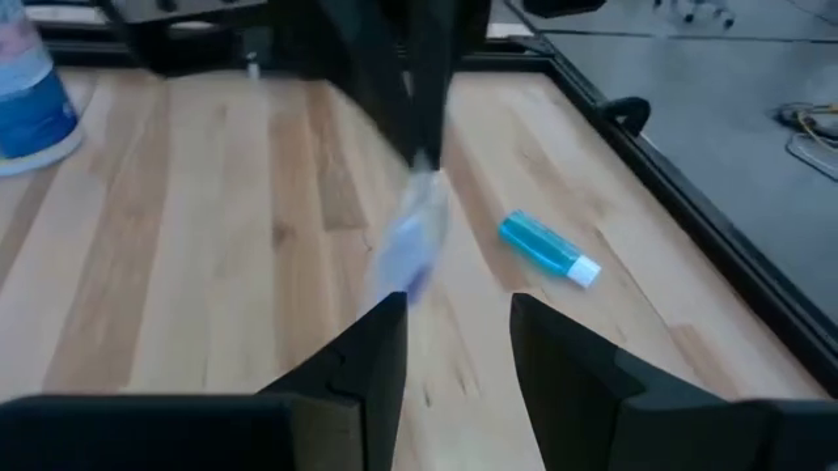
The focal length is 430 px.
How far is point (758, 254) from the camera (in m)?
0.395
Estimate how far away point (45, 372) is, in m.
0.259
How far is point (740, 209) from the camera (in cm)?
201.2
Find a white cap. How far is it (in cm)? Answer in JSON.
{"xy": [583, 272], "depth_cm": 35.5}
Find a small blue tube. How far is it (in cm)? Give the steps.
Pixel: (557, 255)
Opposite edges: (505, 221), (594, 280)
Size in pixels = sqrt((594 - 505)^2 + (280 - 221)^2) = 107 px
Real size: about 9.0 cm
Distance from the camera = focal length * real size / size in pixels = 430 * 9.0 / 107 = 36.2 cm
